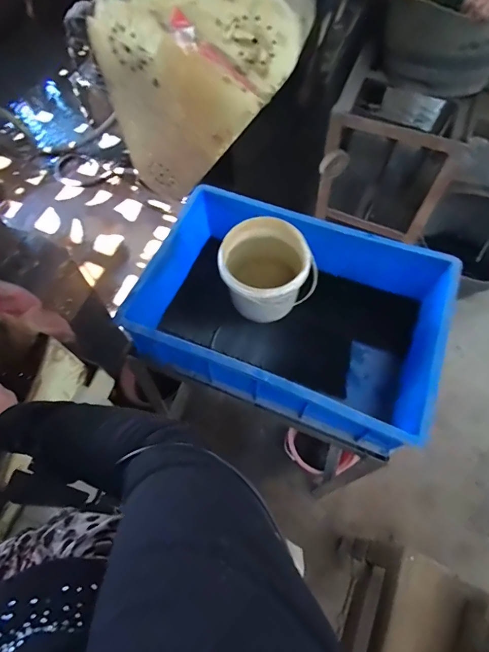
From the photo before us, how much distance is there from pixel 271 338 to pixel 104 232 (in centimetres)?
118.0

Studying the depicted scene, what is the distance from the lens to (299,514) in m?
1.205

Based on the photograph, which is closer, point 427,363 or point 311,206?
point 427,363

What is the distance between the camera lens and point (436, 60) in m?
1.022

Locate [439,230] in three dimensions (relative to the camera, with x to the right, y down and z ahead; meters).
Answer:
(0.814, -0.400, 1.627)

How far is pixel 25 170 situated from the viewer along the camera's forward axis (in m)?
1.866

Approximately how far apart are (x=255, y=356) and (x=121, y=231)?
3.813 feet

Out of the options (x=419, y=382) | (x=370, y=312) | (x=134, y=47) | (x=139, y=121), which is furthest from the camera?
(x=139, y=121)

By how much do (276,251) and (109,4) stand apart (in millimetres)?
790

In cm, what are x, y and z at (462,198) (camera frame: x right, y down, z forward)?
(88.7, -51.8, 157.9)

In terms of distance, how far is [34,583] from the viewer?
21.7 cm

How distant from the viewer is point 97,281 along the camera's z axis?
5.327ft

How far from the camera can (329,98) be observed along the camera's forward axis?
1.140 m

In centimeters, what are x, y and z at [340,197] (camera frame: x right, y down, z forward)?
(46.4, -61.8, 187.7)

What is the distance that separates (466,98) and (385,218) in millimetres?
399

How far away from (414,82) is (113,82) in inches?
35.63

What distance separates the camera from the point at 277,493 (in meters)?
1.233

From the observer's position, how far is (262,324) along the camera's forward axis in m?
0.786

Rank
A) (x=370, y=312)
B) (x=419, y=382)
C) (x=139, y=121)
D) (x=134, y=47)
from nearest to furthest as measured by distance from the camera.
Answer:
(x=419, y=382) < (x=370, y=312) < (x=134, y=47) < (x=139, y=121)

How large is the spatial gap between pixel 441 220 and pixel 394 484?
1087 millimetres

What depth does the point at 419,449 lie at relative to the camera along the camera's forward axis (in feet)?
3.822

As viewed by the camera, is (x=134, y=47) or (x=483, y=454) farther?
(x=483, y=454)

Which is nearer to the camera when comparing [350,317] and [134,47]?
[350,317]
